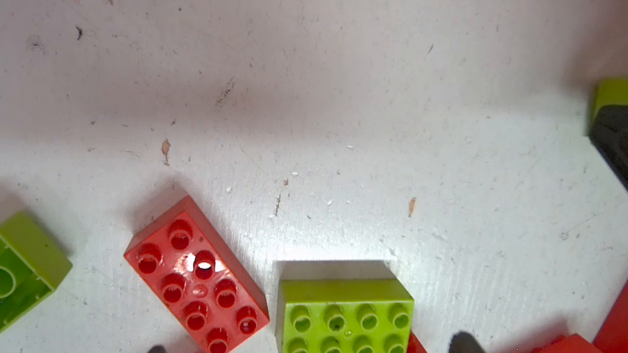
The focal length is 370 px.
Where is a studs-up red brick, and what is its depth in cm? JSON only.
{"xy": [178, 255], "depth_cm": 15.5}
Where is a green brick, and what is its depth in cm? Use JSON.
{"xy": [7, 273], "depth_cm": 14.4}
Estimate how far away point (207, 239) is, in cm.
15.5
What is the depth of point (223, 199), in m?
0.171
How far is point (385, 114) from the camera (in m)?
0.173
